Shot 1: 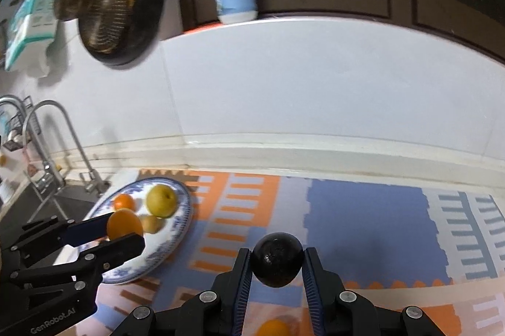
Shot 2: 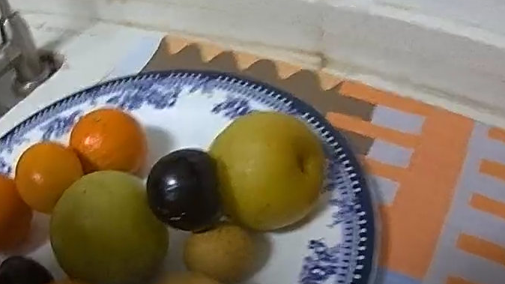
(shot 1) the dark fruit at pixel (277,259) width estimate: 0.03 m
